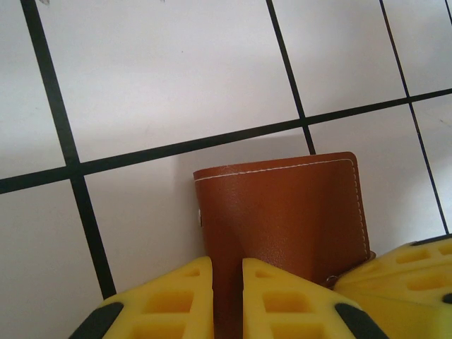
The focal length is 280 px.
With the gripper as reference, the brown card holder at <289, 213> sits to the right.
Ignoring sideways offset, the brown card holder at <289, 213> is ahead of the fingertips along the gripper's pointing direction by 1.5 centimetres.
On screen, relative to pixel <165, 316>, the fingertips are higher.
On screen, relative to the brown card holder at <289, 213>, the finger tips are lower.
